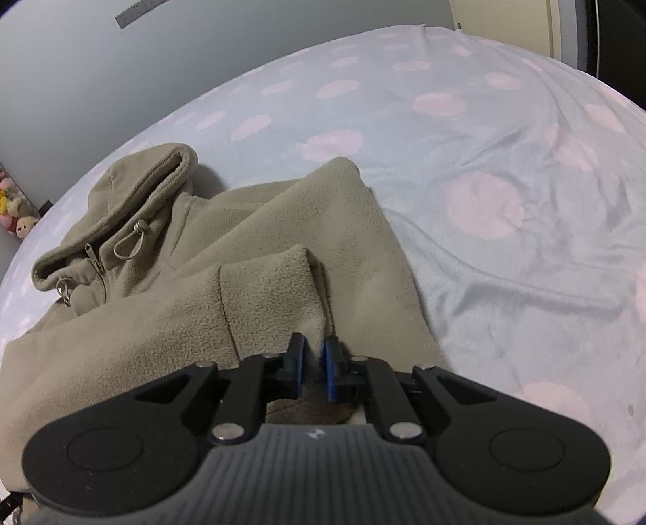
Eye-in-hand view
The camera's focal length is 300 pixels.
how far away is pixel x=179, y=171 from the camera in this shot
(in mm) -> 267 millimeters
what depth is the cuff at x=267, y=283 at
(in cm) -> 13.8 centimeters
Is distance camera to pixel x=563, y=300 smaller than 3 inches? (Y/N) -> N
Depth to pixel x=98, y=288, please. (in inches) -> 9.8 inches
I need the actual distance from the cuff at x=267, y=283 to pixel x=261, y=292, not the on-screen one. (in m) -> 0.005 meters
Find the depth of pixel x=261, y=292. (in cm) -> 13.7 centimeters
